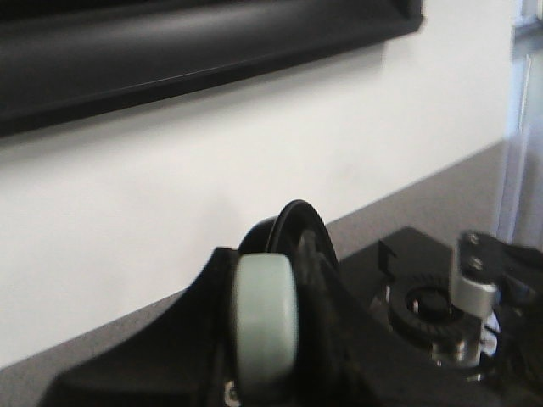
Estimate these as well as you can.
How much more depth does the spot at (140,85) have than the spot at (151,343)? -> By about 36.8 centimetres.
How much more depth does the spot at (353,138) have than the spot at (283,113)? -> By about 10.5 centimetres.
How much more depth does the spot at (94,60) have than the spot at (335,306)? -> By about 33.3 centimetres.
